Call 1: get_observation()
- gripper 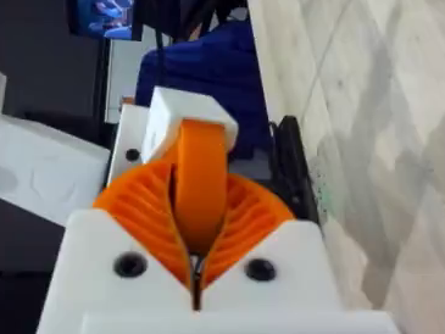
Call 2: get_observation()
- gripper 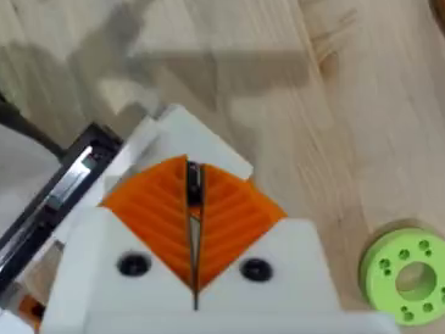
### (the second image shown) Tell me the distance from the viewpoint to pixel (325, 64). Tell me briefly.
The z-distance from the camera to pixel (325, 64) is 0.39 meters.

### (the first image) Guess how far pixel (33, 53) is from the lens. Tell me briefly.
From the lens, pixel (33, 53) is about 2.67 meters away.

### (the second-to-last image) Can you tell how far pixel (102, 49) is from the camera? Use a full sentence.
The distance between the camera and pixel (102, 49) comes out to 2.80 meters.

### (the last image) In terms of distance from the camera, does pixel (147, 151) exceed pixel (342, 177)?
No.

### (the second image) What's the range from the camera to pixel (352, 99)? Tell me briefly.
Pixel (352, 99) has a depth from the camera of 0.40 meters.

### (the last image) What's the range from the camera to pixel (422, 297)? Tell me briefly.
The camera is separated from pixel (422, 297) by 0.43 meters.

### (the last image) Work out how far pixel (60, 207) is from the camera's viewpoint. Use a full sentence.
Seen from the camera, pixel (60, 207) lies at a depth of 0.20 meters.

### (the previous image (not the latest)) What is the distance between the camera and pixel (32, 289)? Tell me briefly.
Along the camera's viewing axis, pixel (32, 289) is 1.98 meters out.

